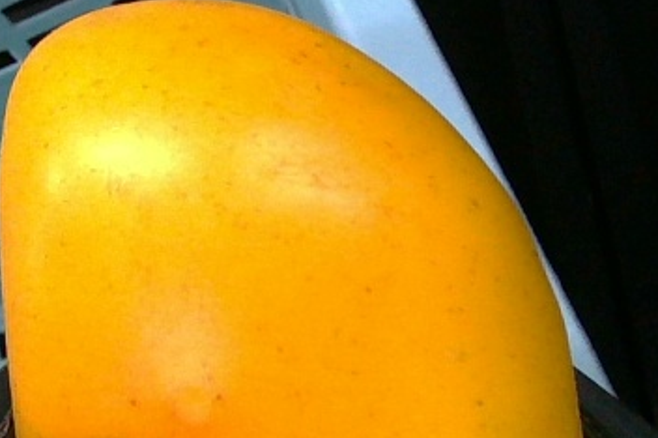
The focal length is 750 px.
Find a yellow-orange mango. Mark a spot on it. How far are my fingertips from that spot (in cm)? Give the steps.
Where the fingertips would meet: pixel (290, 367), depth ~ 10.0 cm
Yellow-orange mango: pixel (270, 341), depth ~ 6.3 cm
Forward = object depth - fingertip depth = 6.3 - 10.0 = -3.7 cm
Right of the fingertips ~ -0.5 cm
Down from the fingertips ~ -1.1 cm
Distance = sqrt(forward**2 + right**2 + down**2) = sqrt((-3.7)**2 + (-0.5)**2 + (-1.1)**2) = 3.9 cm
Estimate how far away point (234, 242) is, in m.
0.064
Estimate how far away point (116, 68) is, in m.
0.074
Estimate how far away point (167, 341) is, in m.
0.063
